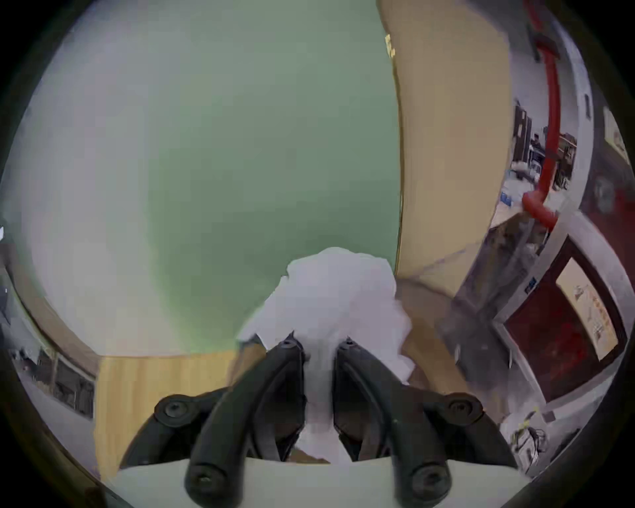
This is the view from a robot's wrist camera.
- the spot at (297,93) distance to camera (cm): 14.8
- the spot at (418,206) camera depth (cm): 31.0
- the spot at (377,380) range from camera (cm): 6.0
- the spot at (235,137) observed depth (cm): 16.2
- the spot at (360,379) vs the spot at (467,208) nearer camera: spot at (360,379)
